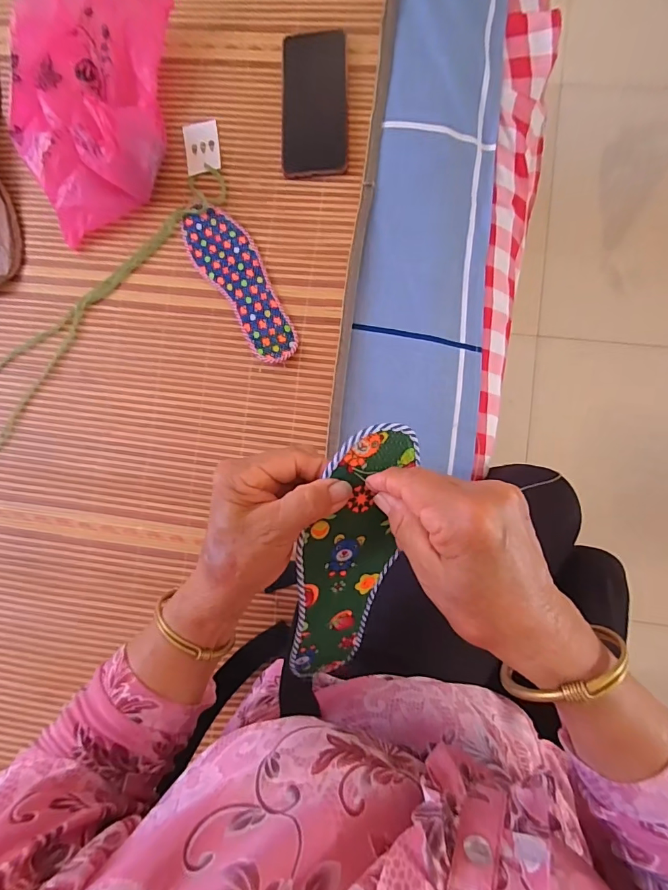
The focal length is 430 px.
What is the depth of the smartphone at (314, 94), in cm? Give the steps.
Edge pixels: (314, 32), (314, 176)
Real size across the line of sight ~ 16.8 cm
Size in pixels = 176 - 32 = 144 px
Depth = focal length * real size / size in pixels = 430 * 16.8 / 144 = 50.2 cm
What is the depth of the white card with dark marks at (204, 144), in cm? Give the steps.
Edge pixels: (198, 122), (204, 173)
Real size across the line of sight ~ 6.2 cm
Size in pixels = sqrt((204 - 198)**2 + (173 - 122)**2) = 51 px
Depth = focal length * real size / size in pixels = 430 * 6.2 / 51 = 52.3 cm
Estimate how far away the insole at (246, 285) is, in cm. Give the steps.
Edge pixels: (193, 211), (293, 355)
Real size across the line of sight ~ 20.5 cm
Size in pixels = sqrt((293 - 193)**2 + (355 - 211)**2) = 175 px
Depth = focal length * real size / size in pixels = 430 * 20.5 / 175 = 50.4 cm
